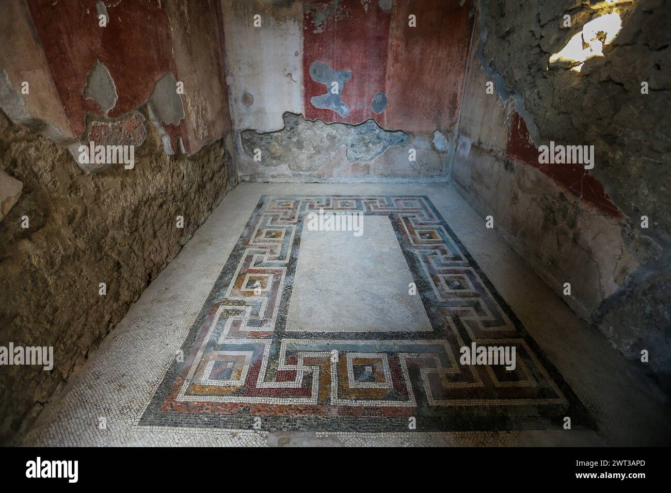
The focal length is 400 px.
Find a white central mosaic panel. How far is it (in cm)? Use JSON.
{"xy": [353, 283], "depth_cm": 250.0}
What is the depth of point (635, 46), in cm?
189.9
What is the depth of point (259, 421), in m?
1.679
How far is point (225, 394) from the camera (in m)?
1.789
